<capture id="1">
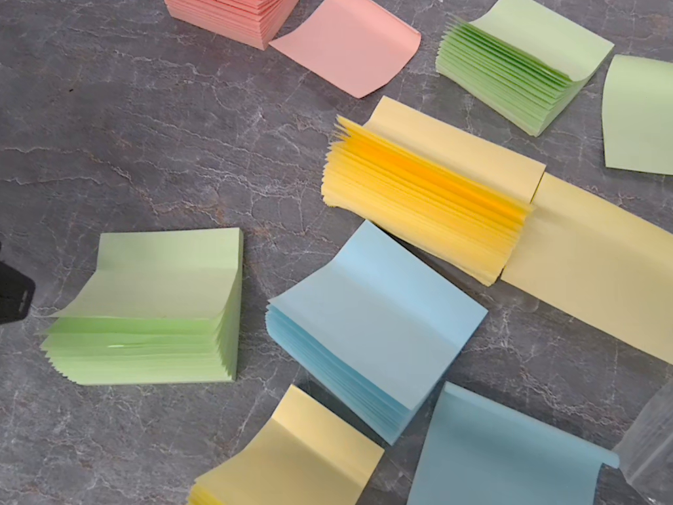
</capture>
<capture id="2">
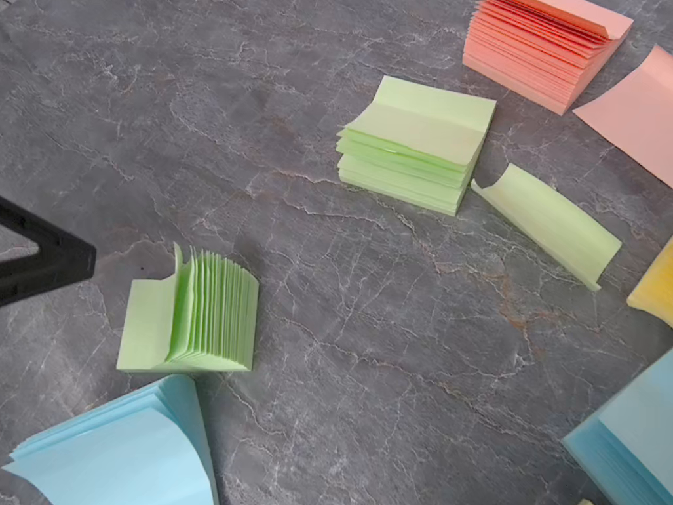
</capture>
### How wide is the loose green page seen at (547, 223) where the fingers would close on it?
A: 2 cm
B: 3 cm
B

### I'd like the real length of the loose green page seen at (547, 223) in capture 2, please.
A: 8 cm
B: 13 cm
A

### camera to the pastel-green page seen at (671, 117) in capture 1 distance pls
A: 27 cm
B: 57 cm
A

